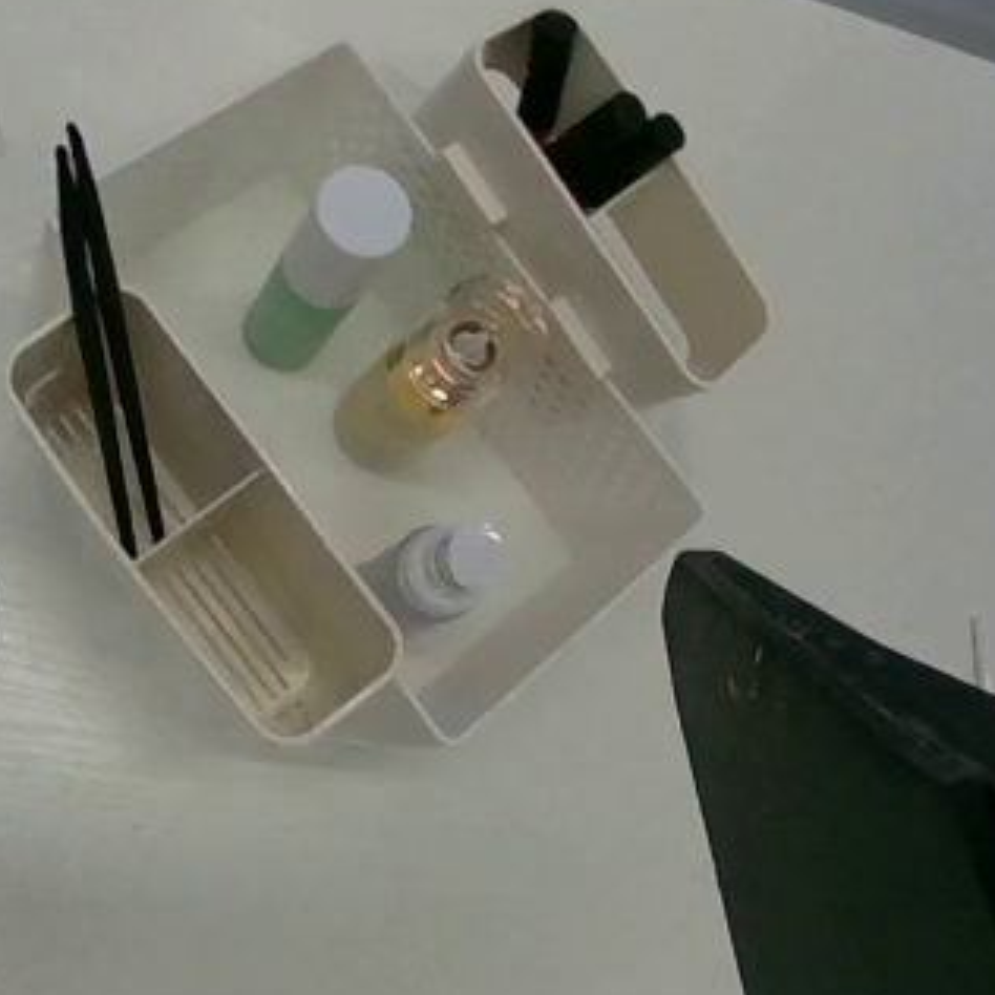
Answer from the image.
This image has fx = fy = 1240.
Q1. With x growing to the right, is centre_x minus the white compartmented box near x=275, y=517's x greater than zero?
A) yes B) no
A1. A

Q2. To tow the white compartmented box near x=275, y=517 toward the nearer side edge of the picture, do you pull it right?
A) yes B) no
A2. B

